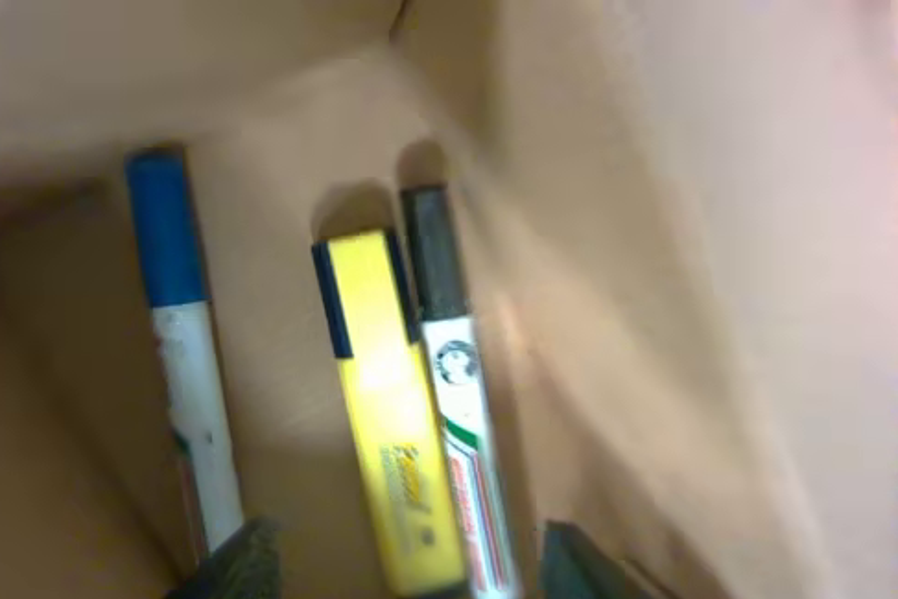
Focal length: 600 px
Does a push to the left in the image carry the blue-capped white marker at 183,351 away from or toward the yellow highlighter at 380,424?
Away from

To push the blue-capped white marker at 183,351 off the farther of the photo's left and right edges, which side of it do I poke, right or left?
Left

